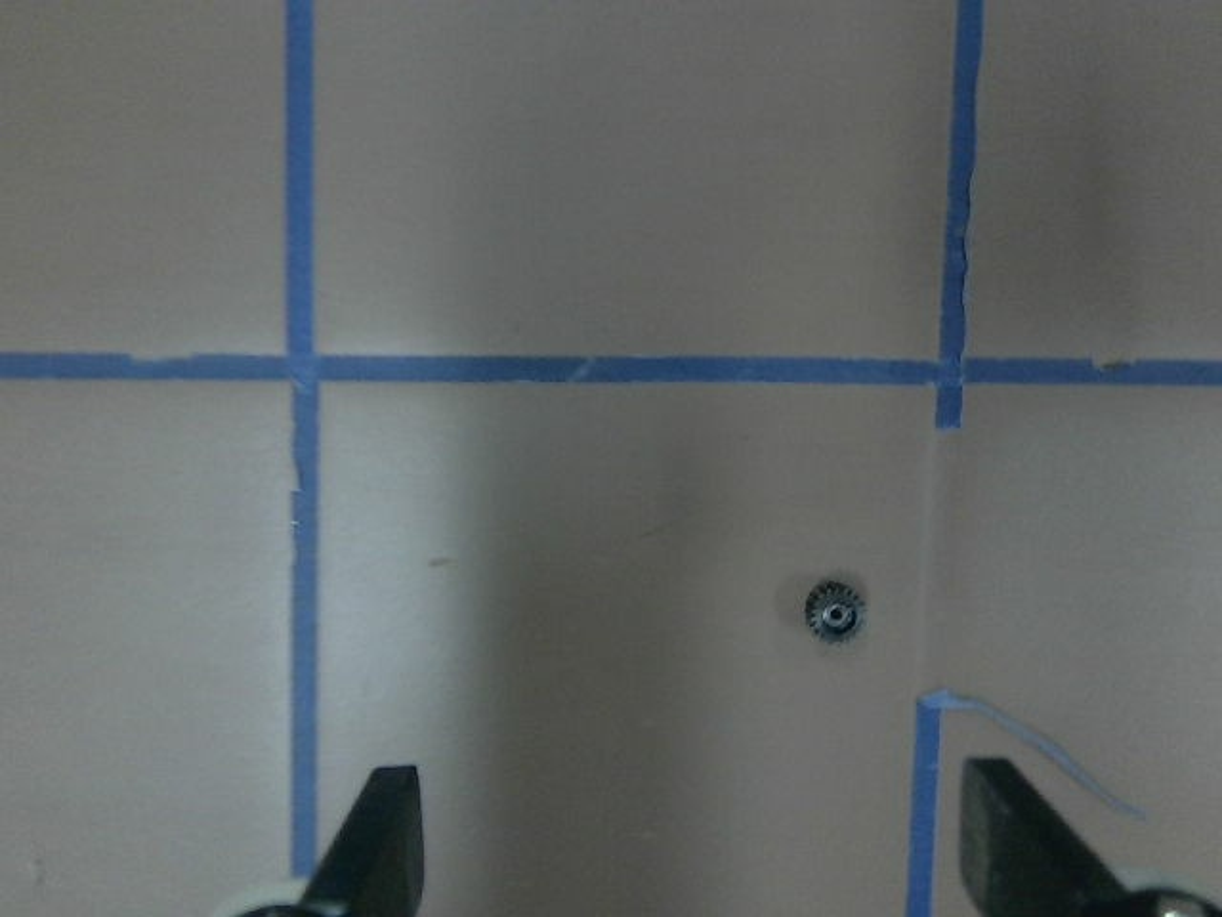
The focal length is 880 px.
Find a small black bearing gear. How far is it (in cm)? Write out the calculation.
Position in the image: (833, 606)
Endpoints: (835, 581), (835, 642)
Apparent size = 642 - 581 = 61 px
Actual size ≈ 2.5 cm
Depth = focal length · actual size / apparent size = 880 · 2.5 / 61 = 36.1 cm
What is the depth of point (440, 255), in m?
0.343
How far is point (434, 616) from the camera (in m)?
0.355
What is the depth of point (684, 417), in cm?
35.1
